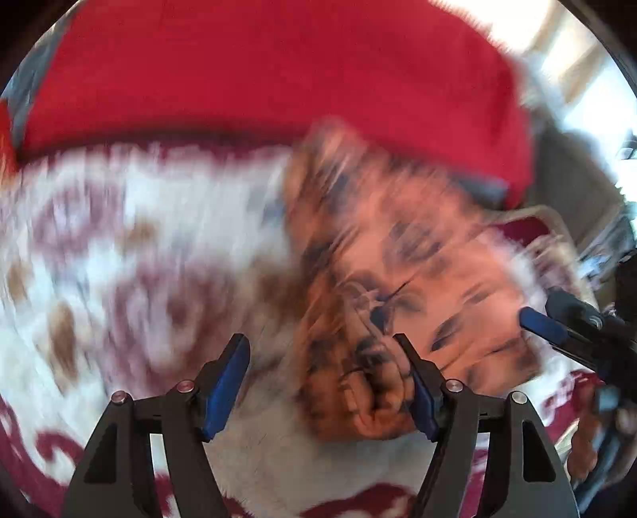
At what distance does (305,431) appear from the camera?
0.139m

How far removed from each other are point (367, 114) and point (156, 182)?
0.353 m

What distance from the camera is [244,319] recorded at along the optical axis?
0.586ft

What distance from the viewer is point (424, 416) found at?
2.69 inches

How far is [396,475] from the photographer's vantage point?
0.134m

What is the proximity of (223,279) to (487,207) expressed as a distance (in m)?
0.622

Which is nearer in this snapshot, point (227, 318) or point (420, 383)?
point (420, 383)

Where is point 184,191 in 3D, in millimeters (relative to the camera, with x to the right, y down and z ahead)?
(-156, -95, 245)

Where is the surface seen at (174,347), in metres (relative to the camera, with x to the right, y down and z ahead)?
(-0.106, 0.055, 0.153)

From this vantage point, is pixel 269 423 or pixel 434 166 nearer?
pixel 269 423

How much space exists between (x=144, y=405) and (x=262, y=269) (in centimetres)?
15.6

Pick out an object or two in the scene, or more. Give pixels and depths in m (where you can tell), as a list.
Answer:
- small garment (397, 271)
- red cloth (279, 68): 0.286 m

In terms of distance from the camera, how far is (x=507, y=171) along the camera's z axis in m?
0.455

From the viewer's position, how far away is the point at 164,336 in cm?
15.5

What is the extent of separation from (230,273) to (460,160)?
0.516 m

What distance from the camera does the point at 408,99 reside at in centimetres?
35.5

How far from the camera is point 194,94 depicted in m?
0.274

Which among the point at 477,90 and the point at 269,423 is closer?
the point at 269,423
